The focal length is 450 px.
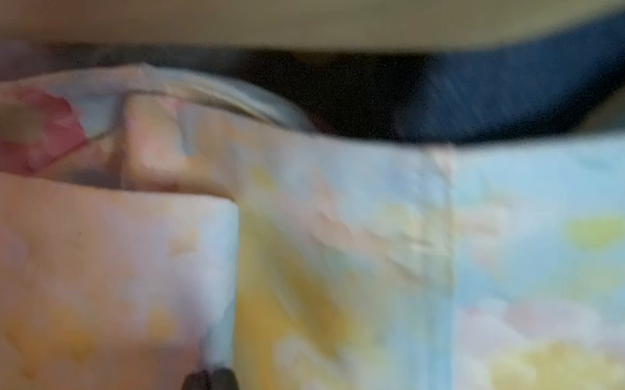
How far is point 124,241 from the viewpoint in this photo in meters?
0.099

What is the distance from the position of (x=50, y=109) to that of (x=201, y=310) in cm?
7.9

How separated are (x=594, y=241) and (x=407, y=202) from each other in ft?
0.084

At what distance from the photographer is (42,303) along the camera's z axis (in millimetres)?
103

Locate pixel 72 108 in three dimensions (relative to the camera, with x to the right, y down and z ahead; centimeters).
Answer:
(-7.3, -2.4, 12.5)

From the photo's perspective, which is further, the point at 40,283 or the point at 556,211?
the point at 40,283

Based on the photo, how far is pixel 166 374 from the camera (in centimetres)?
9.9

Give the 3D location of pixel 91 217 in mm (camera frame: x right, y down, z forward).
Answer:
(-52, 5, 100)

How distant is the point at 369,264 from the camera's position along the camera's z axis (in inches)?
3.70

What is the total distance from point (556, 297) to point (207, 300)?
0.206 feet

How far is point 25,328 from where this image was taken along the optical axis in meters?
0.104

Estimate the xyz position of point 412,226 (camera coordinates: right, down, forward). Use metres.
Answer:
(0.016, 0.005, 0.085)

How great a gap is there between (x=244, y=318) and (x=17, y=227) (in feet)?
0.201

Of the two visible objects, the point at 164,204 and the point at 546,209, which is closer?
the point at 546,209

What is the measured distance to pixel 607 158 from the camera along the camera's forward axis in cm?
7.1

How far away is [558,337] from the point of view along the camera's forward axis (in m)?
0.095

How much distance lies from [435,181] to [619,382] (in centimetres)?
5.0

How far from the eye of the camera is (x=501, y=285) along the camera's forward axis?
0.089m

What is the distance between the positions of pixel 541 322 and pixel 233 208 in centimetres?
6.0

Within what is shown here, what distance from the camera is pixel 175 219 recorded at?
3.88 inches

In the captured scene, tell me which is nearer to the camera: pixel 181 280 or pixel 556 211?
pixel 556 211
